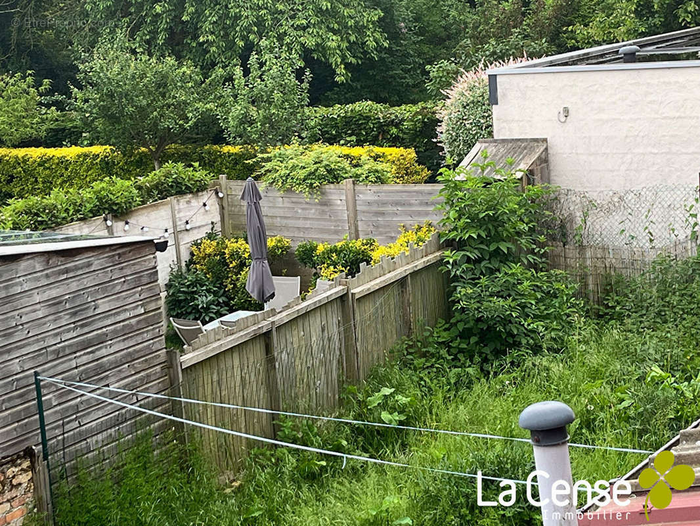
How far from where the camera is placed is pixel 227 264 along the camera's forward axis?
41.1 feet

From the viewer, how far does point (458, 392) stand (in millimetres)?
7305

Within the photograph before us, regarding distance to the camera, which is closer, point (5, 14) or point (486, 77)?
point (486, 77)

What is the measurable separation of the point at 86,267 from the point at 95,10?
2096cm

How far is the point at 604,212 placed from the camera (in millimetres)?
9281

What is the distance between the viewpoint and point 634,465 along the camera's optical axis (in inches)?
225

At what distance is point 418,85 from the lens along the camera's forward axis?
84.7ft

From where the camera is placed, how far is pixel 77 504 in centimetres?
534

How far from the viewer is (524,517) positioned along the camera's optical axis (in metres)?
4.97

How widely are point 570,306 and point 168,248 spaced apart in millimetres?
6323

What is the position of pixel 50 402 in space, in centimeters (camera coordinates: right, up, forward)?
(-187, -87, 535)

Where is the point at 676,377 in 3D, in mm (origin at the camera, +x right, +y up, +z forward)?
(2603, -915, 6828)

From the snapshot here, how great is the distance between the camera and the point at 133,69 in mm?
17703

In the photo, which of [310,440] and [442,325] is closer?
[310,440]

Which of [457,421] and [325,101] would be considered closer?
[457,421]

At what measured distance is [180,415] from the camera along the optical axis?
604 cm

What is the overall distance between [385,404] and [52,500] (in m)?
2.82

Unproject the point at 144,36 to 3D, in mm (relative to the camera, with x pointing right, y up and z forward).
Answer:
(-5627, 6183, 23375)

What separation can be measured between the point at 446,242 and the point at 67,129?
17.7 metres

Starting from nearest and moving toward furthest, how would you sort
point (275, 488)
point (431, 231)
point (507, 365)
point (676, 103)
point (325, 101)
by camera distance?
point (275, 488) → point (507, 365) → point (676, 103) → point (431, 231) → point (325, 101)

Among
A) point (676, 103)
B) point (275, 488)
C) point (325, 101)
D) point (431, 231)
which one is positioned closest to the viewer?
point (275, 488)

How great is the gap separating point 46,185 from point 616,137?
47.8 feet

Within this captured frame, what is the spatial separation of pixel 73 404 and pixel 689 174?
687 centimetres
